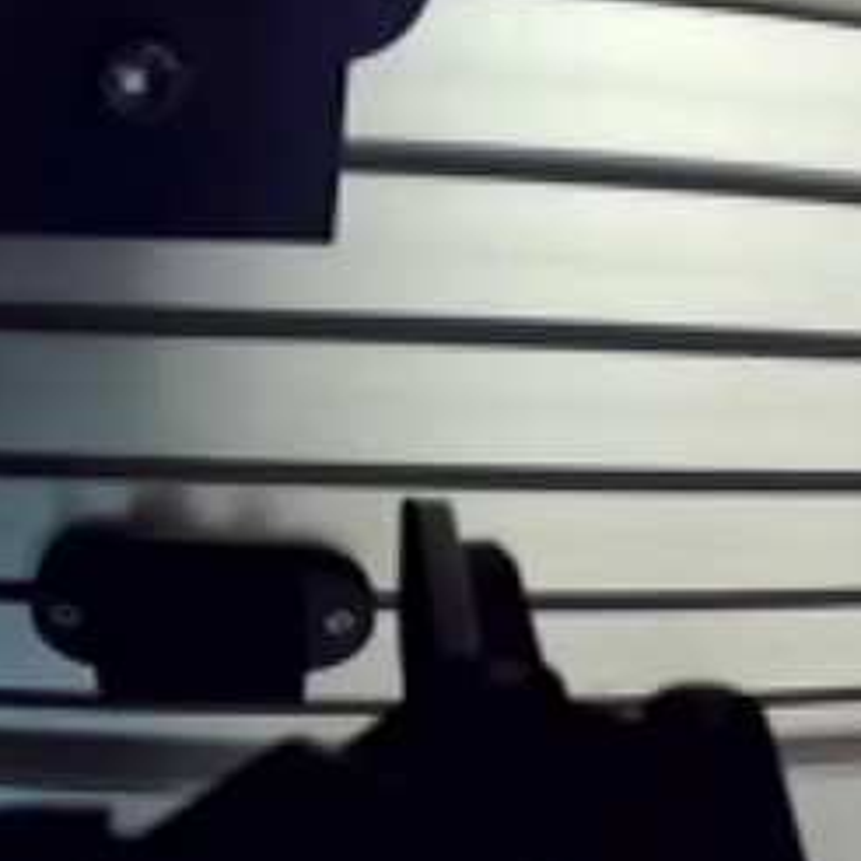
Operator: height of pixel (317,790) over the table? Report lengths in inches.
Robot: 9.2 inches.
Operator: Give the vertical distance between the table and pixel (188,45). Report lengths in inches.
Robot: 2.7 inches.
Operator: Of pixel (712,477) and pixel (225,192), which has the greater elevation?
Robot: Pixel (225,192).
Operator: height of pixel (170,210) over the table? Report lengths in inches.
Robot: 2.7 inches.
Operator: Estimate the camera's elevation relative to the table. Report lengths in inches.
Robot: 11.7 inches.
